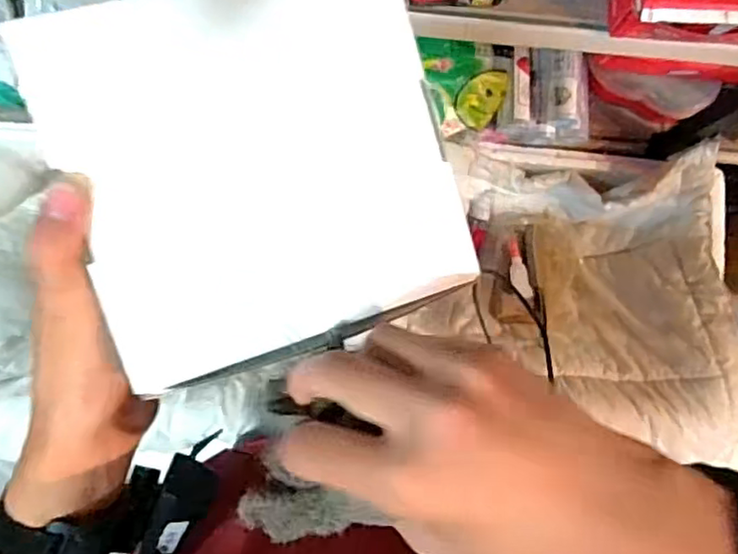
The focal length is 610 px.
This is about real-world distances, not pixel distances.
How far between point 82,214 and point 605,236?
98.1cm

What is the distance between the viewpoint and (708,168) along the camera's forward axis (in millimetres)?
938

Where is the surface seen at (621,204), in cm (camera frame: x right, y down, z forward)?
(41.8, -11.9, 97.0)

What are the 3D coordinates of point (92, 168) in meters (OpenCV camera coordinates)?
(-0.119, -0.048, 0.280)

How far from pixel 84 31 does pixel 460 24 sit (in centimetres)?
46.7

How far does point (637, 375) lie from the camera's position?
101.1 centimetres

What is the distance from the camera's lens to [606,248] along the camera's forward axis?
108.6 cm

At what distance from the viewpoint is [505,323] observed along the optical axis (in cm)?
103.7

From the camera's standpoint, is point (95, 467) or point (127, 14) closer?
point (127, 14)

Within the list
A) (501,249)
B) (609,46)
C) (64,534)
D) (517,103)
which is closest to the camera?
(64,534)

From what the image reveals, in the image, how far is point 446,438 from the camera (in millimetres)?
212

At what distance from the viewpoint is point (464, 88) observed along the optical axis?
2.936 feet

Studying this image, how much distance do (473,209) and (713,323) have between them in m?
0.445

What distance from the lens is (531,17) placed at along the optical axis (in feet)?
2.089

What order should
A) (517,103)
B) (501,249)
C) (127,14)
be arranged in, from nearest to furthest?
1. (127,14)
2. (517,103)
3. (501,249)

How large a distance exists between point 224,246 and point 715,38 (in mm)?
562

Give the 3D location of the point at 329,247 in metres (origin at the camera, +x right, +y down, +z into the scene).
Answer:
(-0.019, -0.015, 0.311)

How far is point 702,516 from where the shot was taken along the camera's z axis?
232 mm

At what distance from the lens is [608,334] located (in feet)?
3.412

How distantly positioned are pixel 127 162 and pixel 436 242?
14.8cm

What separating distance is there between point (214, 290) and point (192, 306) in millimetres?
12

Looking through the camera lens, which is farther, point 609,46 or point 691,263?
point 691,263

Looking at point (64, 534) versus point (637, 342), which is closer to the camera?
point (64, 534)
